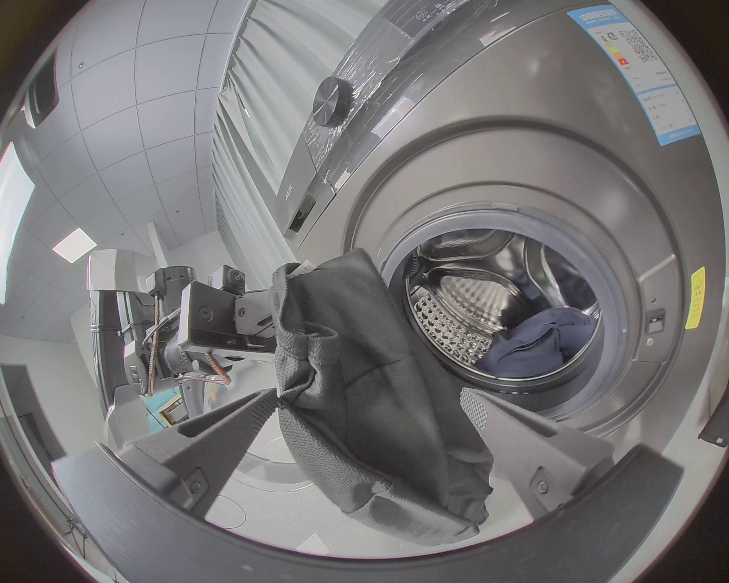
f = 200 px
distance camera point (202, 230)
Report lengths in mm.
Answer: I'd say 3127 mm.
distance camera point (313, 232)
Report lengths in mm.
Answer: I'd say 329 mm.
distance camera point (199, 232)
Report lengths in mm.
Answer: I'd say 3080 mm.
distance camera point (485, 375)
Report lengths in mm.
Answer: I'd say 317 mm.
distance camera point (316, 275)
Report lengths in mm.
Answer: I'd say 138 mm.
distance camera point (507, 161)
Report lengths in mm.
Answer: I'd say 115 mm.
